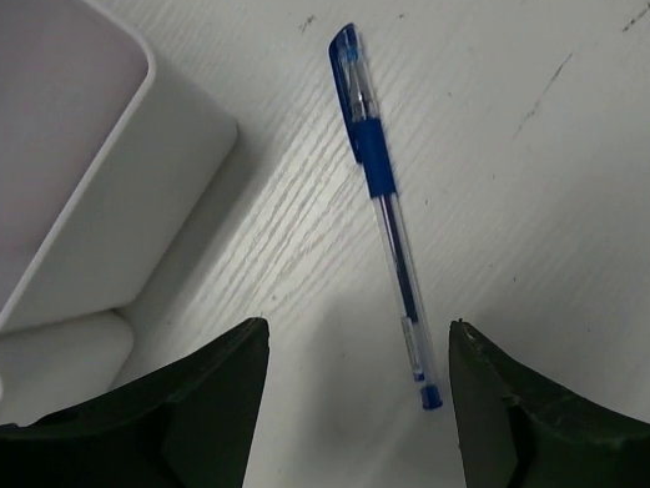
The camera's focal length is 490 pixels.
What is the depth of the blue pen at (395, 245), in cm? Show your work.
True size ≈ 14.9 cm
Edges: (339, 32), (438, 406)
Size in pixels = sqrt((438 - 339)^2 + (406 - 32)^2) = 387 px
Depth = focal length * true size / size in pixels = 490 * 14.9 / 387 = 18.9 cm
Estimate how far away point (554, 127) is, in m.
0.186
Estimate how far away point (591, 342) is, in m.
0.190
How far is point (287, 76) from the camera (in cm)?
19.1
